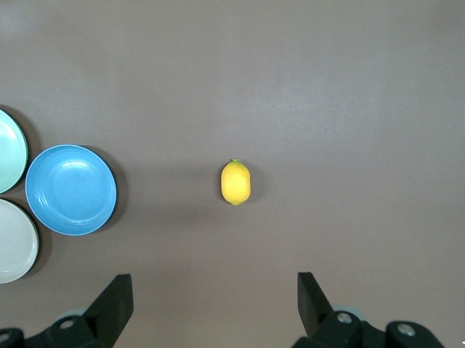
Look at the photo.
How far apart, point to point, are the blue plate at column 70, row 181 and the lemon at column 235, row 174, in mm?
It comes to 369mm.
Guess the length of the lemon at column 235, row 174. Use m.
Around 0.092m, longest side.
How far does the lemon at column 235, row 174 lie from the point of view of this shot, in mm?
The camera is 540mm from the lemon at column 235, row 174.
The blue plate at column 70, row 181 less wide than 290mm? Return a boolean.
True
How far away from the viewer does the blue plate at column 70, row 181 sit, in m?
Roughly 0.613m.
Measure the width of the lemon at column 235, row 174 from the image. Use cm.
Just about 5.7cm.
